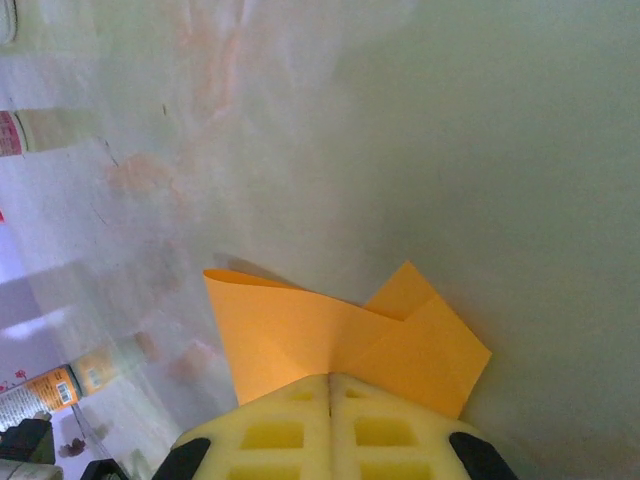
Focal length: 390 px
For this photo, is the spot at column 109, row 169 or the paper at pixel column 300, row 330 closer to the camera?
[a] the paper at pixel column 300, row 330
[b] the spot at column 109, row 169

a

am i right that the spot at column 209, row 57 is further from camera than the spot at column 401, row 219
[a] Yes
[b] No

a

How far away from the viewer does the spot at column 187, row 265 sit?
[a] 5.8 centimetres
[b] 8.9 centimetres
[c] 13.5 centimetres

c

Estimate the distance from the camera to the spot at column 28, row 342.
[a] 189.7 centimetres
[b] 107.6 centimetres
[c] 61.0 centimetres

c

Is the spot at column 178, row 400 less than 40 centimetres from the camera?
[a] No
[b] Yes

b

